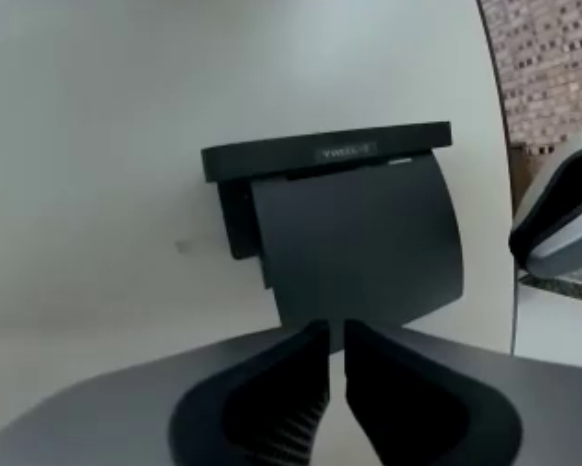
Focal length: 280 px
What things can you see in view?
I can see a dark object with a curved panel, a pale surface, a brick-patterned area, part of a black and white object, and my gripper fingers.
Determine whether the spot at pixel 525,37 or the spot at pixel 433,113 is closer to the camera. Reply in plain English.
The spot at pixel 525,37 and the spot at pixel 433,113 differ in depth, and the closer of them is the spot at pixel 433,113.
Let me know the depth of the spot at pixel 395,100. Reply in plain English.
The distance between the camera and the spot at pixel 395,100 comes out to 10.6 inches.
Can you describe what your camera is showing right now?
A dark object with a straight, labelled bar along its top and a smooth curved panel below it sits against a pale surface, with my black gripper fingers in front and a brick-patterned area at the upper right.
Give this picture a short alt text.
Dark curved-panel object on a pale surface
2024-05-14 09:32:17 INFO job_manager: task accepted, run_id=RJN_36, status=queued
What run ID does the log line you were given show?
RJN_36
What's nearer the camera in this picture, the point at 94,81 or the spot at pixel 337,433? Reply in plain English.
Depth-wise, of the point at 94,81 and the spot at pixel 337,433, the nearer is the point at 94,81.
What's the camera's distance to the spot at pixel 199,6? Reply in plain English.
The camera sees the spot at pixel 199,6 at a depth of 8.4 inches.
